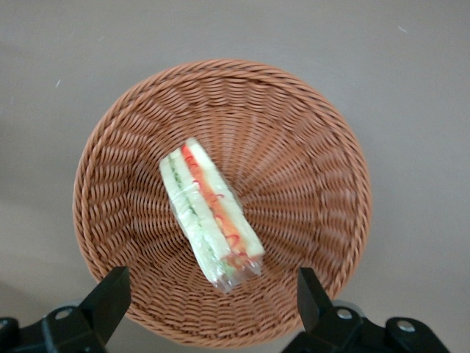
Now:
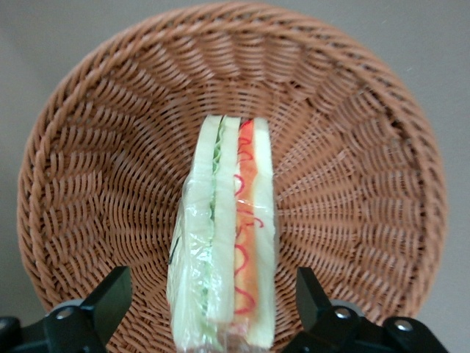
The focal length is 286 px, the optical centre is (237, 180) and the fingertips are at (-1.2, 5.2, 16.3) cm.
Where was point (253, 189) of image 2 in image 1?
[206, 180]
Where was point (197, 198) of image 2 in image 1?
[179, 209]
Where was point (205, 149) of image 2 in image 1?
[169, 181]
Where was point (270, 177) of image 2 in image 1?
[213, 167]
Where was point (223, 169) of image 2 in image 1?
[185, 183]
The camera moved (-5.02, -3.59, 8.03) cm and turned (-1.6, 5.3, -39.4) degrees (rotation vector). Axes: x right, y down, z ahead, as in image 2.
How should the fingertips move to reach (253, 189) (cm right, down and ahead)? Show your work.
In image 1: (206, 180)
Lens distortion: small
Corrected for the turn = (206, 180) rotated by (1.6, -5.3, 39.4) degrees = (191, 144)
Shift in x = 191 − 253 = -62 px
Pixels from centre = 191 − 237 = -46 px
Depth = (focal length × move right − pixels from centre × move ahead) / shift = (286 × (-5.02) − (-46) × 8.03) / (-62) = (-1435.72 − (-369.38)) / (-62) = -1066.34 / (-62) = 17.2 cm
Right of the camera = (x − centre x) × depth / focal length = (253 − 237) × 17.2 / 286 = 1.0 cm
Down from the camera = (y − centre y) × depth / focal length = (189 − 180) × 17.2 / 286 = 0.5 cm
From the fingertips = (right, down, depth) − fingertips = (1.0, 0.5, 17.2) − (-1.2, 5.2, 16.3) = (2.2, -4.7, 0.9) cm
Between the fingers? no
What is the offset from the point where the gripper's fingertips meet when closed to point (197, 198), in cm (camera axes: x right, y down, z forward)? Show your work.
In image 1: (179, 209)
Lens distortion: small
Corrected for the turn = (179, 209) rotated by (1.6, -5.3, 39.4) degrees = (150, 149)
Shift in y = 149 − 198 = -49 px
Pixels from centre = 149 − 180 = -31 px
Depth = (focal length × move down − pixels from centre × move ahead) / shift = (286 × (-3.59) − (-31) × 8.03) / (-49) = (-1026.74 − (-248.93)) / (-49) = -777.81 / (-49) = 15.9 cm
Right of the camera = (x − centre x) × depth / focal length = (197 − 237) × 15.9 / 286 = -2.2 cm
Down from the camera = (y − centre y) × depth / focal length = (198 − 180) × 15.9 / 286 = 1.0 cm
From the fingertips = (right, down, depth) − fingertips = (-2.2, 1.0, 15.9) − (-1.2, 5.2, 16.3) = (-1.0, -4.2, -0.4) cm
Between the fingers? no
